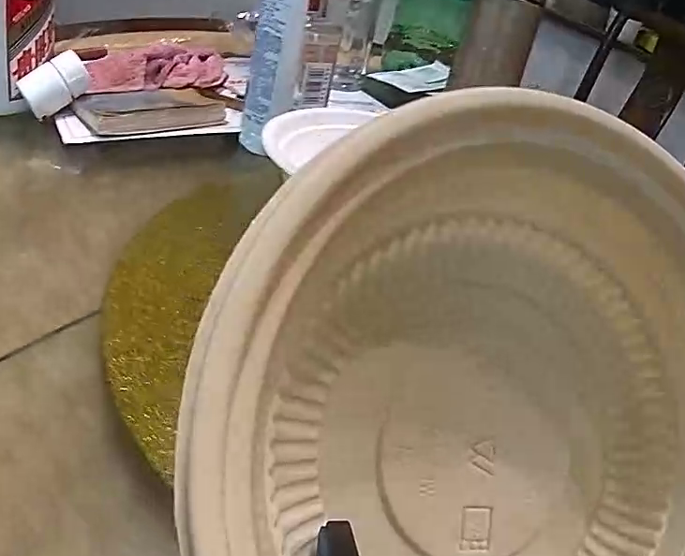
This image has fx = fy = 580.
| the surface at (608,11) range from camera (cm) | 147.1 |
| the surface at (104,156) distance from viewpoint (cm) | 41.0 |
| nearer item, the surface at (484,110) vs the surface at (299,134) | surface at (484,110) |
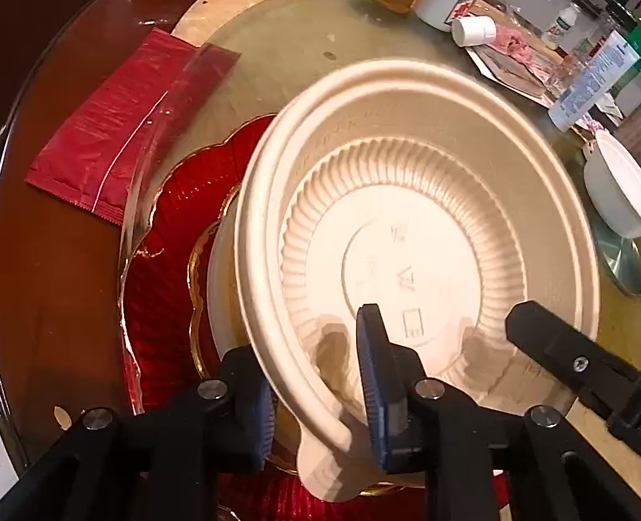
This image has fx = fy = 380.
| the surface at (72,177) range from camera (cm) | 19.6 |
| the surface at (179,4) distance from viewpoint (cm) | 31.6 |
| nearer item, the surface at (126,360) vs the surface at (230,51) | surface at (126,360) |
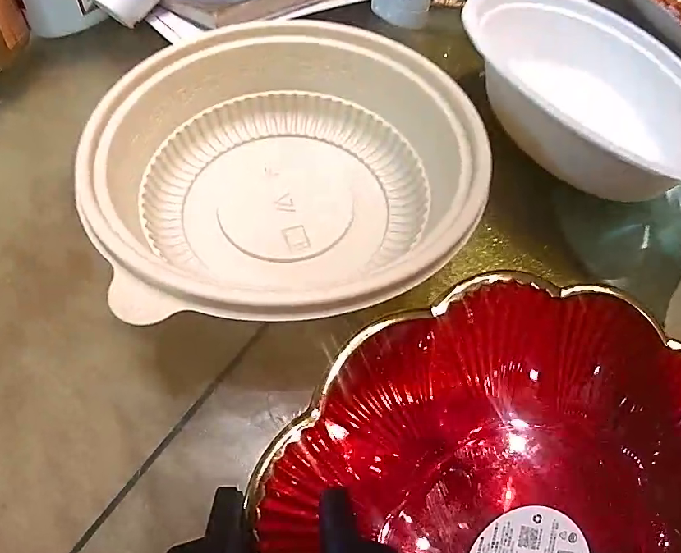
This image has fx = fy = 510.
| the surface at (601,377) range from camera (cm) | 14.5 |
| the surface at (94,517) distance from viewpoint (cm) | 16.5 |
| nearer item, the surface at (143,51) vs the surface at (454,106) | surface at (454,106) |
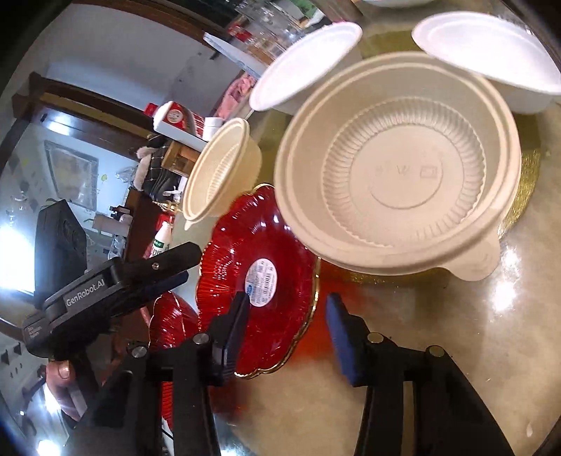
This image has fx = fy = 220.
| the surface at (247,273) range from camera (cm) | 20.7 |
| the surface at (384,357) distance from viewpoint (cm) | 6.4 |
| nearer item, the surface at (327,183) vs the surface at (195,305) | surface at (327,183) |
